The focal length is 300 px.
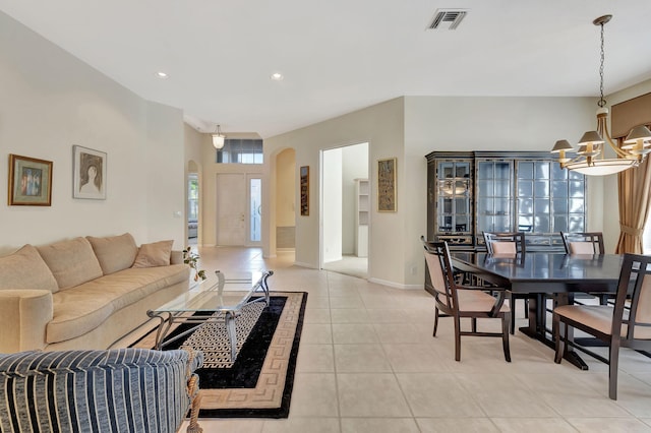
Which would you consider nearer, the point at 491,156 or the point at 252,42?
the point at 252,42

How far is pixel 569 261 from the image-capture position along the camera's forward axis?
2.94m

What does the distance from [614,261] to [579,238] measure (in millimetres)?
1236

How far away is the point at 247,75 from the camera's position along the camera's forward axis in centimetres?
399

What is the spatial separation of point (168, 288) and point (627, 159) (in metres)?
4.87

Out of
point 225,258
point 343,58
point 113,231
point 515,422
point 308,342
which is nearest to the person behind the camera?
point 515,422

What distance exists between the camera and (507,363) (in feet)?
8.21

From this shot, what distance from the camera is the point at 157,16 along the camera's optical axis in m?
2.72

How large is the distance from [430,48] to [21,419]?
13.0ft

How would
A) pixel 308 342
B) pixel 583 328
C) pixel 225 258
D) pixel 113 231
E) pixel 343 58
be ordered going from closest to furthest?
pixel 583 328 → pixel 308 342 → pixel 343 58 → pixel 113 231 → pixel 225 258

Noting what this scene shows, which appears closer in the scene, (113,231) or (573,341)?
(573,341)

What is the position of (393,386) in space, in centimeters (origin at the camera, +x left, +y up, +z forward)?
(-49, -124, 216)

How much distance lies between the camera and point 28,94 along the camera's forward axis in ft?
9.75

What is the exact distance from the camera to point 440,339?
9.59ft

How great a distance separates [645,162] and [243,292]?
5.52 m

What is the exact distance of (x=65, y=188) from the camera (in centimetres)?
347

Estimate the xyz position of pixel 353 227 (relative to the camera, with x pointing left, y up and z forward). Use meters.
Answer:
(-0.78, -0.30, 8.30)

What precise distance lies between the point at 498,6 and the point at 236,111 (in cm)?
432

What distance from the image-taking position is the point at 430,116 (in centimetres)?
471

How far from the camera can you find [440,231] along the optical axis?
443 centimetres

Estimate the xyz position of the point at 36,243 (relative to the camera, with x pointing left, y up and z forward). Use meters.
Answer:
(3.01, -0.28, 3.09)

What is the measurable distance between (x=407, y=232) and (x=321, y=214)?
2014mm

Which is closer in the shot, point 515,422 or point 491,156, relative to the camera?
point 515,422
